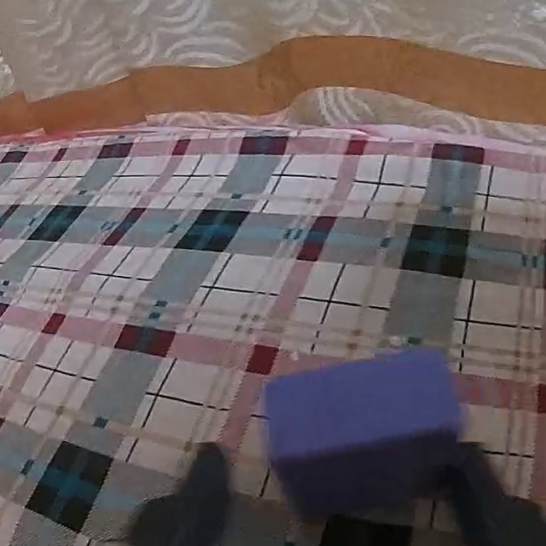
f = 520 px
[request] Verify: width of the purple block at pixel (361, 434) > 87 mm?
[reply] no
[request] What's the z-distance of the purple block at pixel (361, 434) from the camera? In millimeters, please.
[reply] about 96 mm
